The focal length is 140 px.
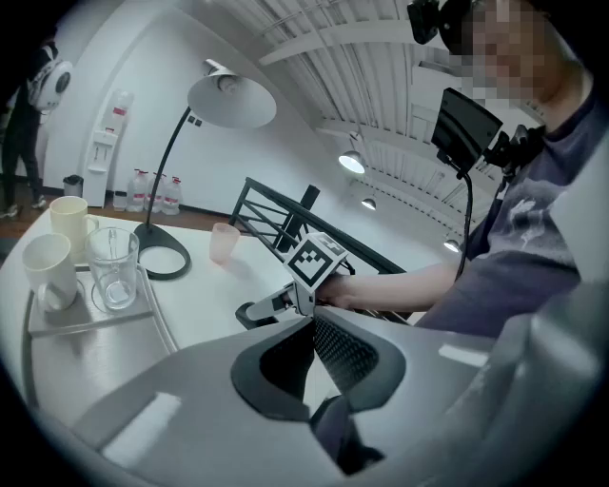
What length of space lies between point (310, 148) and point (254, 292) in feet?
11.818

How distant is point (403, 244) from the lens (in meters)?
3.706

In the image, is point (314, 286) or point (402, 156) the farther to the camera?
point (402, 156)

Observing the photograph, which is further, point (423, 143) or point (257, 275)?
point (423, 143)

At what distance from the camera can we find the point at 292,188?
327.6 cm

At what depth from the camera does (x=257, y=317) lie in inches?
9.07

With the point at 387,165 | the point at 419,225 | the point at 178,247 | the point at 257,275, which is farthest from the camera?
the point at 419,225

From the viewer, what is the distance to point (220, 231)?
1.220 feet

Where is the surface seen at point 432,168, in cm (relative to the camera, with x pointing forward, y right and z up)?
(219.2, 258.4, 150.2)

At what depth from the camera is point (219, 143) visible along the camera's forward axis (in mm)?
1863

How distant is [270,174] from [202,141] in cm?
141.7

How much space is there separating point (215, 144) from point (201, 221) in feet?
4.230

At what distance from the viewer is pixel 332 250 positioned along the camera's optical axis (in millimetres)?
209

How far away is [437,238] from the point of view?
331.7cm

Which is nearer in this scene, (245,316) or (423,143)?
(245,316)

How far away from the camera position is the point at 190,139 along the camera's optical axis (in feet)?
5.041

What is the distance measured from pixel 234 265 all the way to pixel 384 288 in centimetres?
40.0

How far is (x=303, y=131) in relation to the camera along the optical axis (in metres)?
2.732

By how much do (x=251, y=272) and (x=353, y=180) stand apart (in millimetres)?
4925

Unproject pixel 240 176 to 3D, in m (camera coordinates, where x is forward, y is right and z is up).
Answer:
(2.381, -1.222, 1.210)

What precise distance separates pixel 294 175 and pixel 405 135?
8.018 ft

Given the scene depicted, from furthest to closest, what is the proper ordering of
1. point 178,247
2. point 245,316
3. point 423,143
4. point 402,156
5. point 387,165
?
point 387,165
point 402,156
point 423,143
point 178,247
point 245,316

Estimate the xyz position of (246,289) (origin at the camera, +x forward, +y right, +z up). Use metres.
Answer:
(0.354, -0.158, -0.127)
